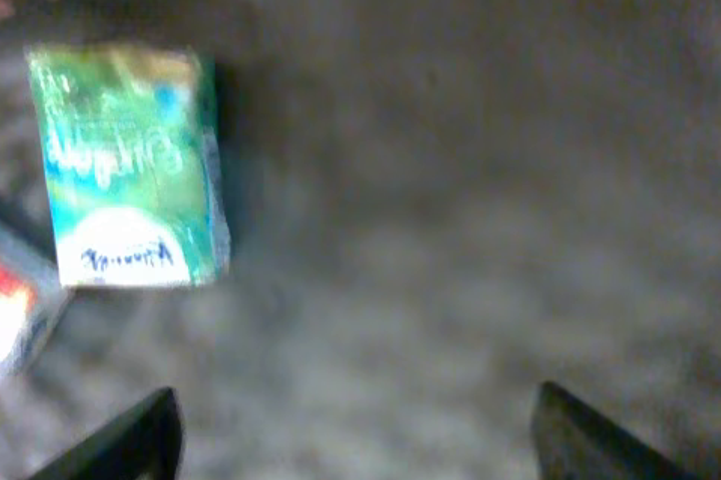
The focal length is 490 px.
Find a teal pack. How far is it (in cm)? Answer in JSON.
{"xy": [124, 95], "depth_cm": 14.0}
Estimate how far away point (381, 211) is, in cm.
17.2
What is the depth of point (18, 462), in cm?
20.2
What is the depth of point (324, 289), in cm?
17.9
